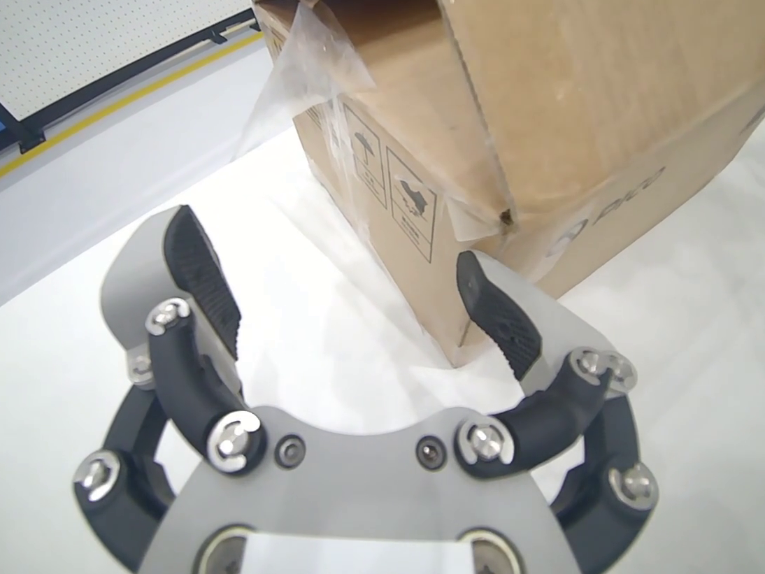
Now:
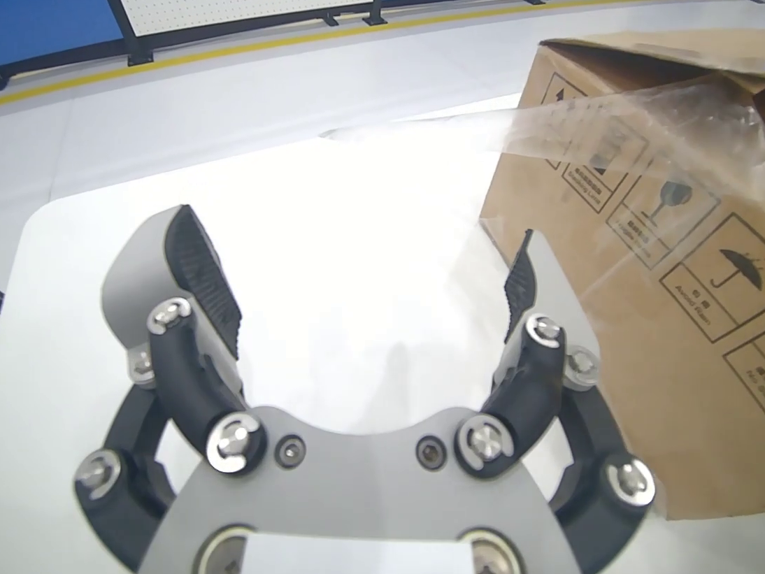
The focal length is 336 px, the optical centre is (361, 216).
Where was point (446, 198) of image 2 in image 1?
[280, 240]
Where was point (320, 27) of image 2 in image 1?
[209, 48]
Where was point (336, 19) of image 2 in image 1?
[223, 35]
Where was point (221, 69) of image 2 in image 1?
[120, 125]
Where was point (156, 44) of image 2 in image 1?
[42, 121]
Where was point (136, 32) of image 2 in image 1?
[17, 117]
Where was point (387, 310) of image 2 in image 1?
hidden
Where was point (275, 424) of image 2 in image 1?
on the gripper
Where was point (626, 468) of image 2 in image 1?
on the gripper
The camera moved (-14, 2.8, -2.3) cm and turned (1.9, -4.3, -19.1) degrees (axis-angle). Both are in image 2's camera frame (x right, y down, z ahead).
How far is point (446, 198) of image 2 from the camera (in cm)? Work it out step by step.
Same point in image 1: (280, 240)
Lens distortion: small
Corrected for the turn = (280, 240) rotated by (-1.9, 4.3, 19.1) degrees = (301, 227)
Shift in x = 301 − 446 = -145 px
Pixels from centre = 301 − 361 = -60 px
Depth = (focal length × move right − pixels from centre × move ahead) ÷ shift = (336 × (-14) − (-60) × (-2.3)) ÷ (-145) = (-4704 − 138) ÷ (-145) = -4842 ÷ (-145) = 33.4 cm
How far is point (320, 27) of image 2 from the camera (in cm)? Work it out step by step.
Same point in image 1: (209, 48)
Lens distortion: small
Corrected for the turn = (209, 48) rotated by (-1.9, 4.3, 19.1) degrees = (298, 31)
Shift in x = 298 − 320 = -22 px
Pixels from centre = 298 − 361 = -63 px
Depth = (focal length × move right − pixels from centre × move ahead) ÷ shift = (336 × (-14) − (-63) × (-2.3)) ÷ (-22) = (-4704 − 144.9) ÷ (-22) = -4848.9 ÷ (-22) = 220.4 cm
